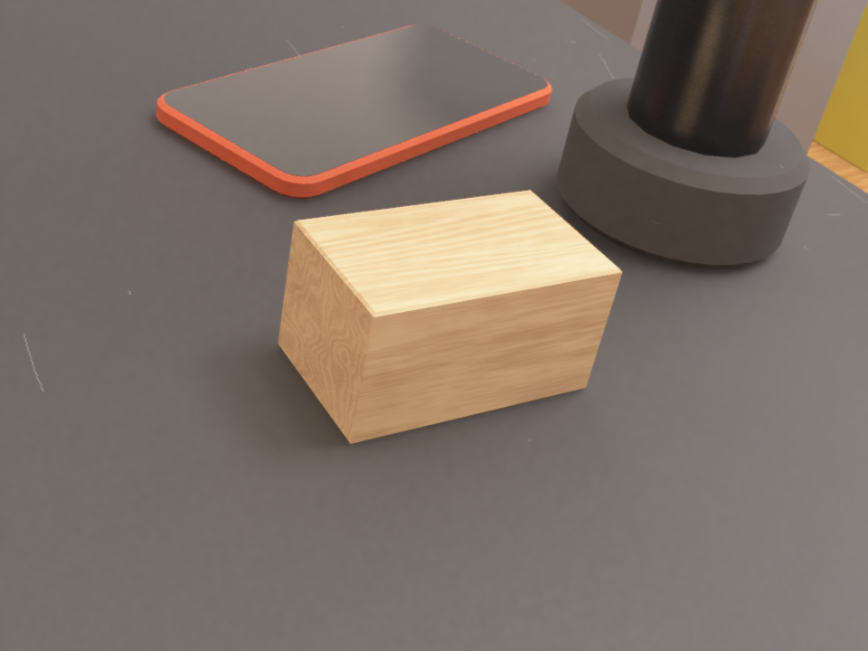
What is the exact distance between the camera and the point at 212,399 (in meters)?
0.305

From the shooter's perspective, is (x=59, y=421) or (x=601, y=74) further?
(x=601, y=74)

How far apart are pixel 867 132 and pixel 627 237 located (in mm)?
1792

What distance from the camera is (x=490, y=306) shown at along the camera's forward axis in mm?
296

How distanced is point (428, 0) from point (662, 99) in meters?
0.212

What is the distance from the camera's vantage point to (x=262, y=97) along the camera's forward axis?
436mm

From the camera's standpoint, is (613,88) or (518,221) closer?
(518,221)

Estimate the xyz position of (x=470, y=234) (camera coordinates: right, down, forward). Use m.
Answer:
(0.010, -0.024, 0.316)

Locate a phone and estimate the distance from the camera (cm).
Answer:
(351, 108), 44.2 cm

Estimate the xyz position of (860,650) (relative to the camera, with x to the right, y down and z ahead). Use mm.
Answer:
(97, 74, 273)

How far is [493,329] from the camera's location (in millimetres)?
302

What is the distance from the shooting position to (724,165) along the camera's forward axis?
0.393 meters

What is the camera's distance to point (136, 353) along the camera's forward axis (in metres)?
0.314

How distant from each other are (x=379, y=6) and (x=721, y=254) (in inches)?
9.19

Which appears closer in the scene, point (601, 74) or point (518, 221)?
point (518, 221)

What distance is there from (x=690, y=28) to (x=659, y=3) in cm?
2.0

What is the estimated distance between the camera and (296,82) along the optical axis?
17.77 inches

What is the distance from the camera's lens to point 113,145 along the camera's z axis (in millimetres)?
404
